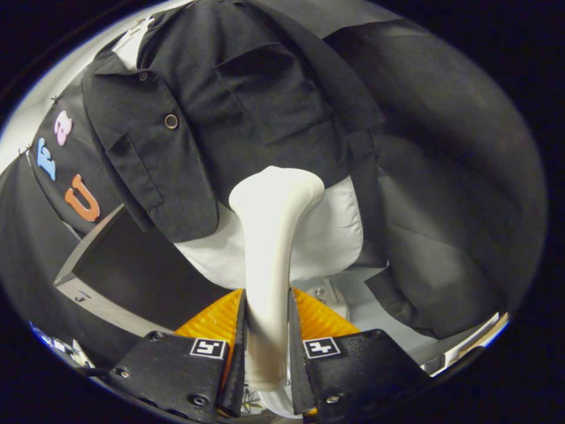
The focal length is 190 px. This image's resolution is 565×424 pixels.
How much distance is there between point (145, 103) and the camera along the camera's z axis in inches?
6.90

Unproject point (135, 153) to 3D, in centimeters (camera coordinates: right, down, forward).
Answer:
(-22.9, -10.9, 21.7)

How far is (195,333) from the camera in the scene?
7.2cm

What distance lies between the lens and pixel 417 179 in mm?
454

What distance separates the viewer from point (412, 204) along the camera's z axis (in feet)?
1.747

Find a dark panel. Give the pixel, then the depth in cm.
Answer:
(135, 271), 30.5 cm

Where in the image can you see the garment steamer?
(270, 247)

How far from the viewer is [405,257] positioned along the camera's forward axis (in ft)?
1.990

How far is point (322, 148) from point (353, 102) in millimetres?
97

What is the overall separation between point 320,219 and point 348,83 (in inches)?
9.41

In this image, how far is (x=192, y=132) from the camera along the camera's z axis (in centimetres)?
21.0

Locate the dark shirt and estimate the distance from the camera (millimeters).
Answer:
[217,118], 201 millimeters

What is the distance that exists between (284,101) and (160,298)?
20.39 inches

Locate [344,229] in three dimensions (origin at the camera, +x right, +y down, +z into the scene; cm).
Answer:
(10.1, 3.2, 29.6)

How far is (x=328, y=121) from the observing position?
213 mm

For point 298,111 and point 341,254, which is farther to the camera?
point 341,254

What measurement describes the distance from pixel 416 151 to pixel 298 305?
0.519 m

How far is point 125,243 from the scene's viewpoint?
0.309 m

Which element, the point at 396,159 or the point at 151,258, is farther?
the point at 396,159
